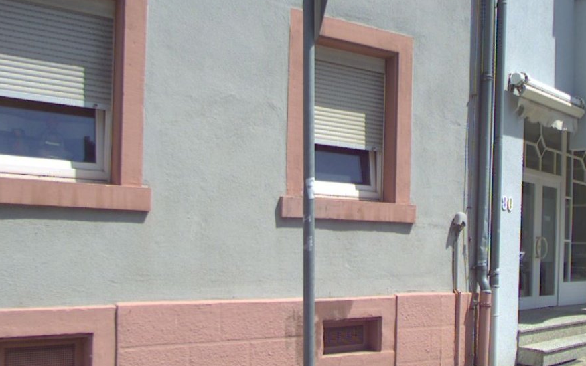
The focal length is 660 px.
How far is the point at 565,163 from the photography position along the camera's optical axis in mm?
11002

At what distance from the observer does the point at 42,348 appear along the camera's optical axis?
4.66 meters

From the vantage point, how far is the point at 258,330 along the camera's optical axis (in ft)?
17.6

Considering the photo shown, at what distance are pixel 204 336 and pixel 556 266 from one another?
752 cm

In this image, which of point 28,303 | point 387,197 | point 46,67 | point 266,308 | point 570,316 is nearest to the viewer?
point 28,303

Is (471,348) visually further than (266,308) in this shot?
Yes

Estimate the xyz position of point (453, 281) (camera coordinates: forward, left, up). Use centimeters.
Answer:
(655, -162, -95)

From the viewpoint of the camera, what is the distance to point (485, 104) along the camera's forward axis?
6.83 m

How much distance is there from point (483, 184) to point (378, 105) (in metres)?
1.39

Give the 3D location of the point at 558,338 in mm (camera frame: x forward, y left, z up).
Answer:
(7848, -3238, -1817)

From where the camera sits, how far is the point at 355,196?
631cm

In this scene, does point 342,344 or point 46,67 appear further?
point 342,344

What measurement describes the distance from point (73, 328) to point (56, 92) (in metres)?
1.64

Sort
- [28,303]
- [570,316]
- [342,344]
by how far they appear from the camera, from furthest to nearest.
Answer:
[570,316]
[342,344]
[28,303]

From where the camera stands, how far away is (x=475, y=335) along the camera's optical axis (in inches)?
261

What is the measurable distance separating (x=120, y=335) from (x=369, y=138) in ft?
9.68

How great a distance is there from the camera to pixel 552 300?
1059cm

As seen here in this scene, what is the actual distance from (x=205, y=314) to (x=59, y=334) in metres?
1.08

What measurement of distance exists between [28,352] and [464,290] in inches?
161

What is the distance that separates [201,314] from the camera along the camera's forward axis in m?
5.13

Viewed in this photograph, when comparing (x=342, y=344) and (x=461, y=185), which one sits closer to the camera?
(x=342, y=344)

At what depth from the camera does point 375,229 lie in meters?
6.14

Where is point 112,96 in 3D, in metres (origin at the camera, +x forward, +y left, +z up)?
(5.13, 1.34, 0.61)
